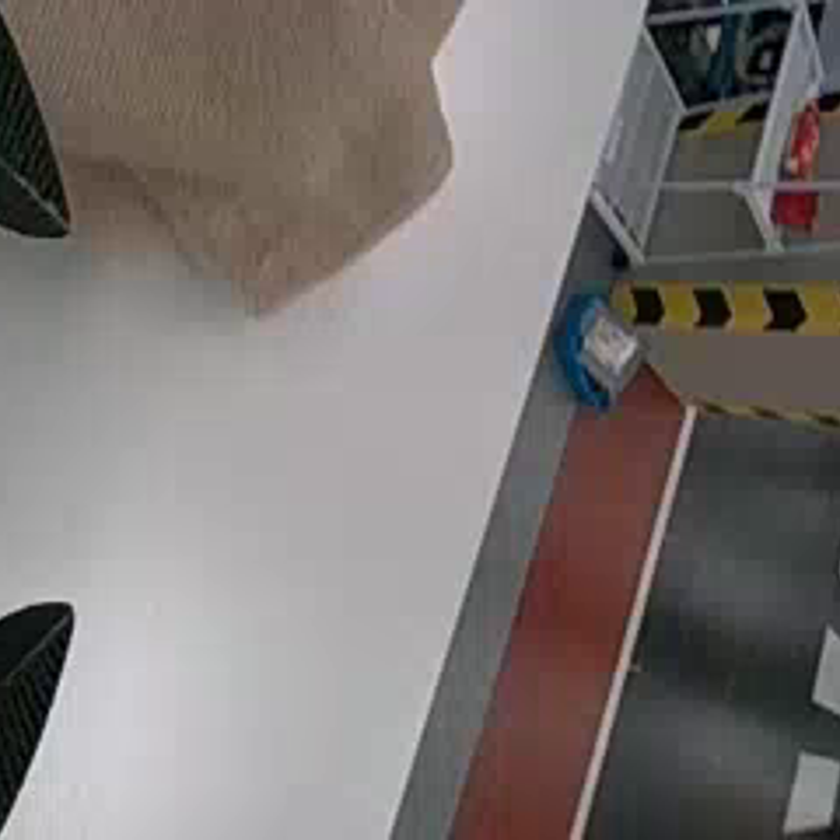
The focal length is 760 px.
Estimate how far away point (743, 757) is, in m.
4.337
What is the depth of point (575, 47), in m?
0.512
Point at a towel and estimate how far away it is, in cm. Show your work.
Pixel: (292, 190)
Endpoints: (68, 155), (449, 155)
Apparent size = 449 - 68 = 381 px
Actual size ≈ 15.1 cm
Distance from the camera = focal length * actual size / apparent size = 760 * 15.1 / 381 = 30.1 cm
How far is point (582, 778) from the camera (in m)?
2.665
